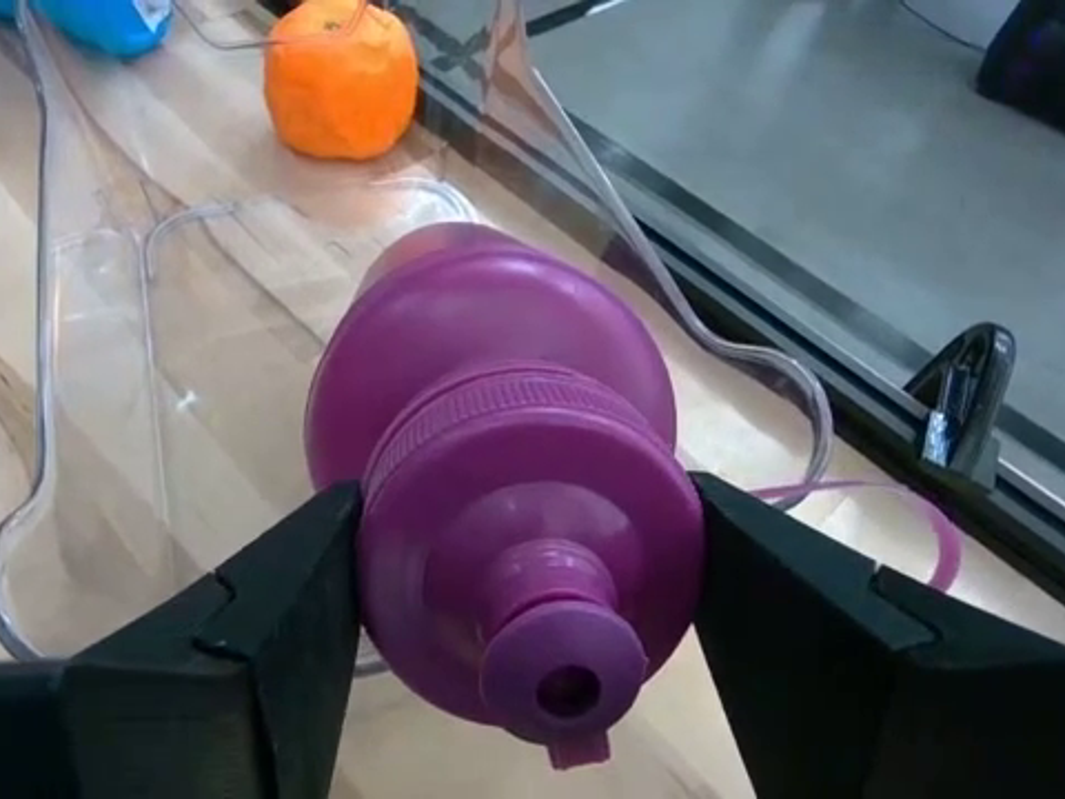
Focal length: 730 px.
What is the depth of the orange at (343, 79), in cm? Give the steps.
True size ~ 6.9 cm
Edges: (265, 79), (416, 79)
Apparent size = 416 - 265 = 151 px
Distance = focal length * true size / apparent size = 730 * 6.9 / 151 = 33.4 cm
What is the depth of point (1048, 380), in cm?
145.2
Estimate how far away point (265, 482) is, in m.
0.254
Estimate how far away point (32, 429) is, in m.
0.258
